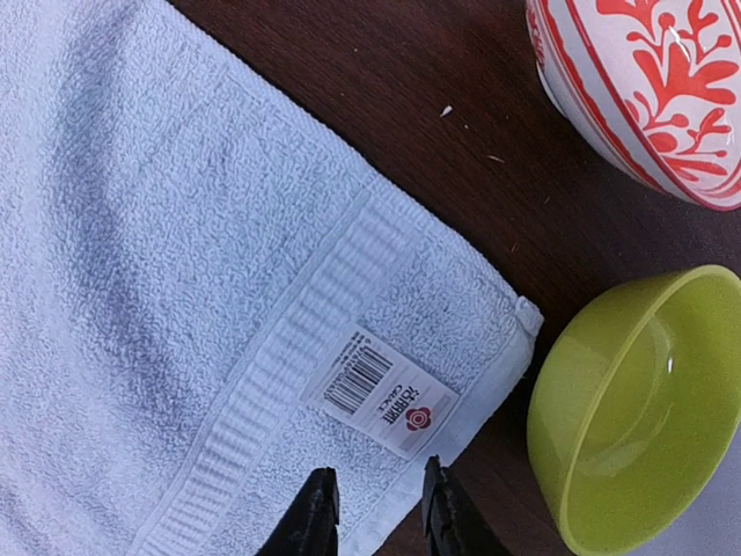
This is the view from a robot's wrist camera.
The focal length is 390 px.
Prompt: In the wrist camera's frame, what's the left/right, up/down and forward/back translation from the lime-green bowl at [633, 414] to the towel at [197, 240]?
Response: 171 mm to the left, 73 mm up, 35 mm back.

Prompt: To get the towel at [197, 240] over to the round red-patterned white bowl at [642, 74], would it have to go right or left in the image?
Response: Right.

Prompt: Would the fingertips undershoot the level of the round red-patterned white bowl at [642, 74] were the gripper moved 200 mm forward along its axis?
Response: No.

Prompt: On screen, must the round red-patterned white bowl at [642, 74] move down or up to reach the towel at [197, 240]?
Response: Down.

